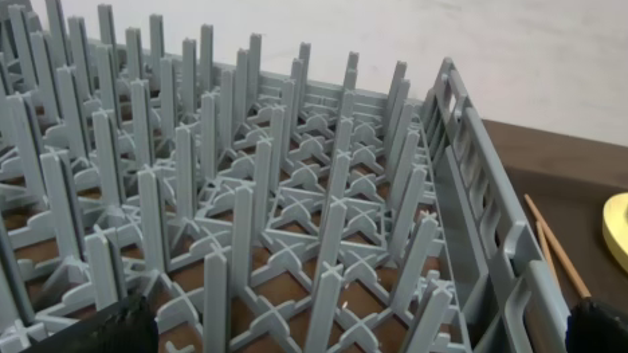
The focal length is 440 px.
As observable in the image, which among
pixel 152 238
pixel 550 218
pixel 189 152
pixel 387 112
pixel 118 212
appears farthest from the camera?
pixel 387 112

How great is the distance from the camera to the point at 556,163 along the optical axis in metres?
0.520

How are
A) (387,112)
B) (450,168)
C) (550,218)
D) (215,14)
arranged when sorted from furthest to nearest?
1. (215,14)
2. (387,112)
3. (550,218)
4. (450,168)

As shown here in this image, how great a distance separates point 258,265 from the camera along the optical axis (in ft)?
1.036

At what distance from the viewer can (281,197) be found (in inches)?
14.35

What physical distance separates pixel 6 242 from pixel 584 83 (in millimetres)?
629

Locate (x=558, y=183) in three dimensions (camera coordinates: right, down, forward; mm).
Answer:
(272, 8, 459)

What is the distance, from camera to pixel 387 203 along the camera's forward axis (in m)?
0.372

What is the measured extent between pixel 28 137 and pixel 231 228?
145 millimetres

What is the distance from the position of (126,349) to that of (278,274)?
0.726 feet

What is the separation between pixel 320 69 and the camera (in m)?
0.584

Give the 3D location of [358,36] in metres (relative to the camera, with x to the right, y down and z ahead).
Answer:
(0.059, -0.180, 0.556)

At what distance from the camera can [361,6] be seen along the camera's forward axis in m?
0.535

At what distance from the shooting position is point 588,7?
1.649ft

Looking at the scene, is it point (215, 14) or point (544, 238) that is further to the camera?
point (215, 14)

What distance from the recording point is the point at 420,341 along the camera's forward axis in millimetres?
219

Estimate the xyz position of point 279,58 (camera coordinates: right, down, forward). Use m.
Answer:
(-0.044, -0.157, 0.583)

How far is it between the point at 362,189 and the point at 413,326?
185 millimetres

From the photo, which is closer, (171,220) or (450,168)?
(171,220)

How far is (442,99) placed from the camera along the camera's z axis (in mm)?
455

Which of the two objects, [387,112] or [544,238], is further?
[387,112]

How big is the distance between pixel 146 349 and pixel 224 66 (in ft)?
1.595

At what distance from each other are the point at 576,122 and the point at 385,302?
462 mm
